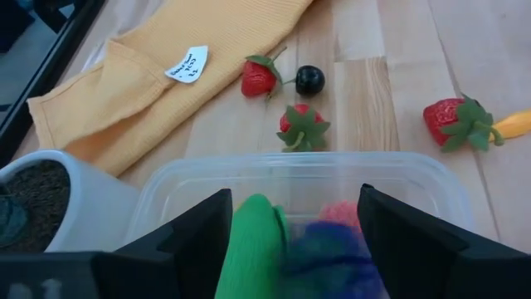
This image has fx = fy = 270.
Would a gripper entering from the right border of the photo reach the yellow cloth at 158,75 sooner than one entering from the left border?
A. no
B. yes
A

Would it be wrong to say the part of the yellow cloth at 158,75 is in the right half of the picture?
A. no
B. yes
B

